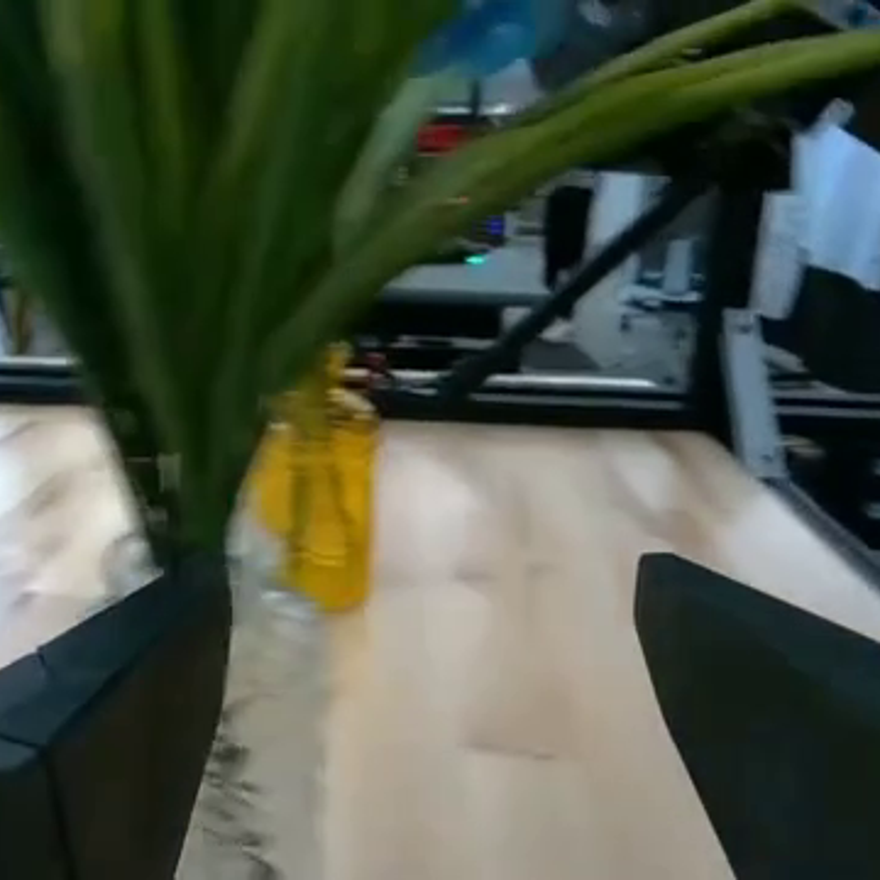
How much should the end effector move right or left, up or down, and forward or back to get to the green stems at <165, 221>?
left by 4.0 centimeters / up by 4.7 centimeters / forward by 2.4 centimeters
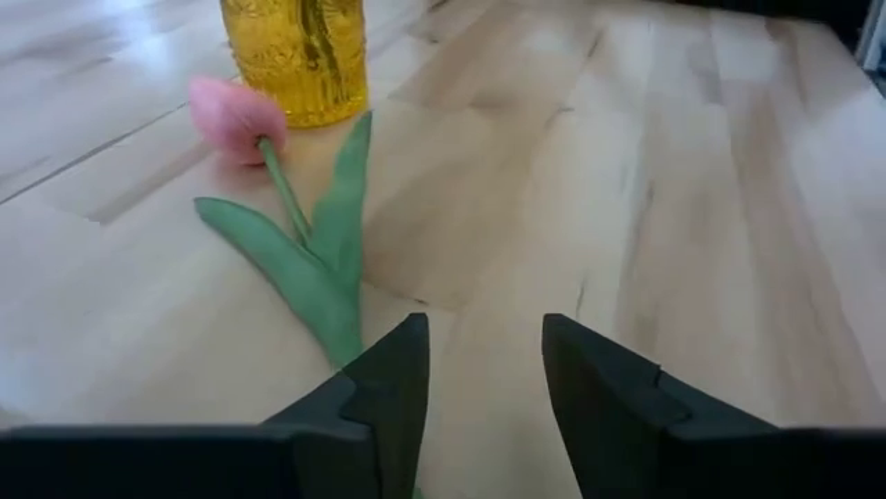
How much should the end effector move right or left, up or down, and forward or back to get to the pink tulip at <237, 118>?
left by 9.3 centimeters / up by 4.5 centimeters / forward by 8.7 centimeters
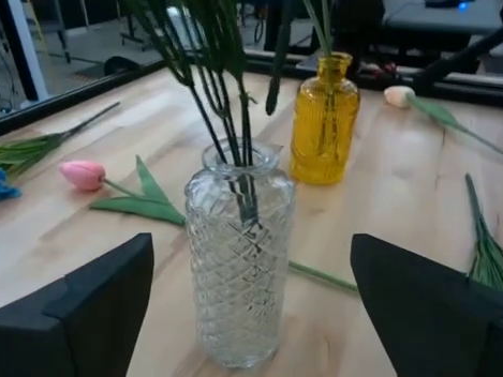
How much should the end effector move right or left, up or down, and forward or back to get to the yellow vase?
right by 8.8 centimeters / up by 0.3 centimeters / forward by 24.9 centimeters
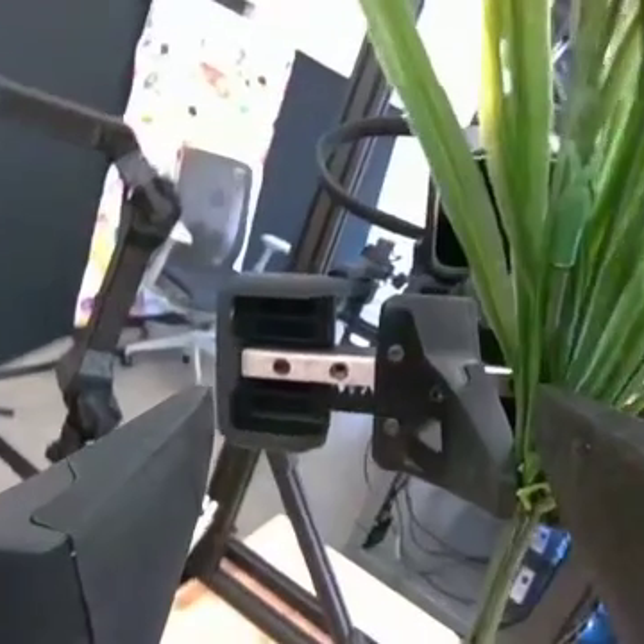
How much should the end effector move right or left, up or down, and forward or back to get to the stems at <535, 269>?
right by 2.8 centimeters / up by 2.5 centimeters / forward by 1.2 centimeters
